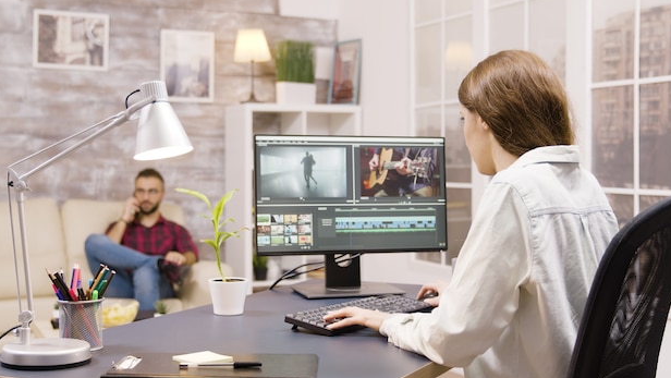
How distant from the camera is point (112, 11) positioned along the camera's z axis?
17.3 ft

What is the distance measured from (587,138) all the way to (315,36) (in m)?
2.46

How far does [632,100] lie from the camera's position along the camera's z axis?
360 centimetres

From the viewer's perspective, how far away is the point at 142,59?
5341 millimetres

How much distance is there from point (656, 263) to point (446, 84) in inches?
131

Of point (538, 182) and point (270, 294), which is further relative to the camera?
point (270, 294)

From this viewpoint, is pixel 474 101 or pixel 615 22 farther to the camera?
pixel 615 22

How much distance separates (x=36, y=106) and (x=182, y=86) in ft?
2.82

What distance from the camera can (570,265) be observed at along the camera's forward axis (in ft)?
5.50

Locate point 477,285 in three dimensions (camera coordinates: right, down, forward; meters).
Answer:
(0.26, 0.18, 1.61)

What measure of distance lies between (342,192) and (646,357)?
1.14 m

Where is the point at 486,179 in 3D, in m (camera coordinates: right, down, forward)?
(0.76, -0.05, 4.47)

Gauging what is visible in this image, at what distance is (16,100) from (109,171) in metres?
0.66

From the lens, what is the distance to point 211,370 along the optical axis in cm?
161

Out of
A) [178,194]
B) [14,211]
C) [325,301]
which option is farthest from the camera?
[178,194]

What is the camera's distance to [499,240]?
1623mm

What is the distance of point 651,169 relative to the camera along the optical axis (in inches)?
138

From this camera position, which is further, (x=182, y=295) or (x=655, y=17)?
(x=182, y=295)

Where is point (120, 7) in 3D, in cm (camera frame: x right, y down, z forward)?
(-128, -108, 529)

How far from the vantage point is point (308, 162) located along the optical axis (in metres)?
2.60

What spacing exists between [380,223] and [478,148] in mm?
798

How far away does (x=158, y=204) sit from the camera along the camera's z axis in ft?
16.3

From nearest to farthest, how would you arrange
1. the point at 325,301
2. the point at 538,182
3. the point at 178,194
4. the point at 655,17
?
the point at 538,182 → the point at 325,301 → the point at 655,17 → the point at 178,194
